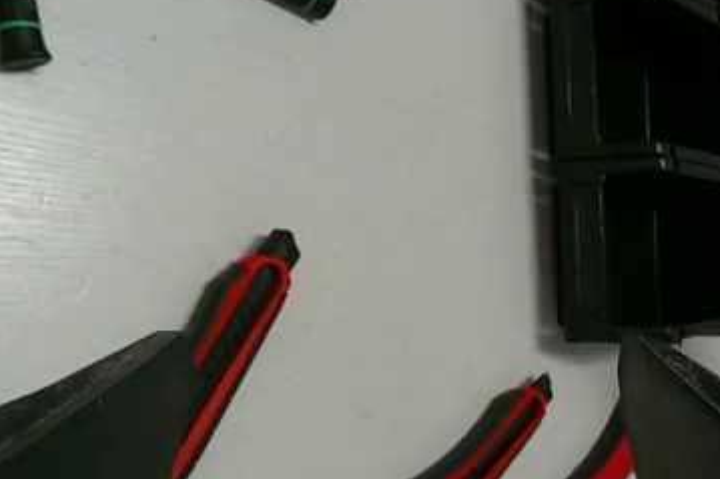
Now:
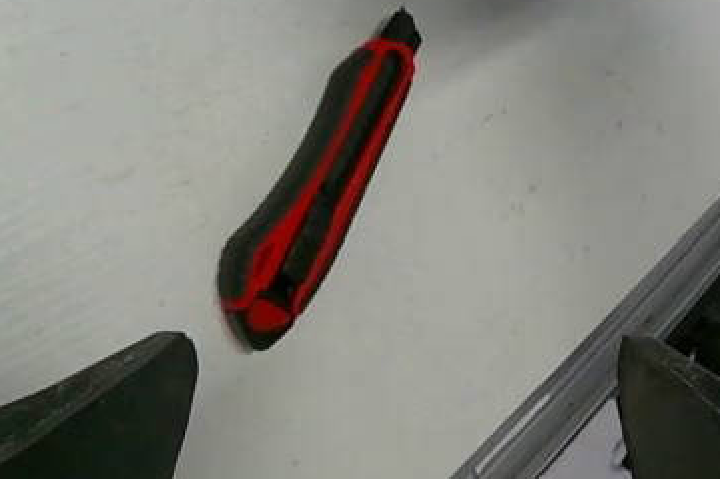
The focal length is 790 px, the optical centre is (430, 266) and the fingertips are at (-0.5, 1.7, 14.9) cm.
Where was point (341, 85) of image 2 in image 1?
[500, 407]
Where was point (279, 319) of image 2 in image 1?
out of view
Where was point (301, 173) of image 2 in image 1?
[461, 455]
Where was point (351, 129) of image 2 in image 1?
[498, 439]
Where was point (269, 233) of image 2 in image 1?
out of view
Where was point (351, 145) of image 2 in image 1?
[494, 450]
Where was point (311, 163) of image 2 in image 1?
[470, 451]
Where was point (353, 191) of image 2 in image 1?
out of view
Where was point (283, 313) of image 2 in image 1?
out of view
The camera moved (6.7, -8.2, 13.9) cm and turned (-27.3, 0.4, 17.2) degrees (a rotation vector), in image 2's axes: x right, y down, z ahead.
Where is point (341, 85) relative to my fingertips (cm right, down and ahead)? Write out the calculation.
Same point in image 1: (500, 407)
Lens distortion: small
With the camera's turn undone = (500, 407) rotated by (27.3, -0.4, -17.2) degrees = (478, 0)
Disparity in x = 478 - 341 = 137 px
Pixels from centre = 478 - 430 = 48 px
Depth = (focal length · move right - pixels from centre · move ahead) / disparity = (790 · 6.7 - 48 · 13.9) / 137 = (5293 - 667.2) / 137 = 4625.8 / 137 = 33.8 cm
Right of the camera = (x - centre x) · depth / focal length = (341 - 430) · 33.8 / 790 = -3.8 cm
Down from the camera = (y - centre y) · depth / focal length = (85 - 266) · 33.8 / 790 = -7.7 cm
Offset = (right, down, depth) - fingertips = (-3.8, -7.7, 33.8) - (-0.5, 1.7, 14.9) = (-3.3, -9.4, 18.9) cm
Is that point where the fingertips would close? no
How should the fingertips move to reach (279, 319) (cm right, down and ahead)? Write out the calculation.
Same point in image 1: out of view, so can't triangulate
Estimated depth ≈ 30.8 cm
Right of the camera = (x - centre x) · depth / focal length = (279 - 430) · 30.8 / 790 = -5.9 cm
Down from the camera = (y - centre y) · depth / focal length = (319 - 266) · 30.8 / 790 = 2.1 cm
Offset = (right, down, depth) - fingertips = (-5.9, 2.1, 30.8) - (-0.5, 1.7, 14.9) = (-5.4, 0.4, 15.9) cm
Is that point where the fingertips would close? no
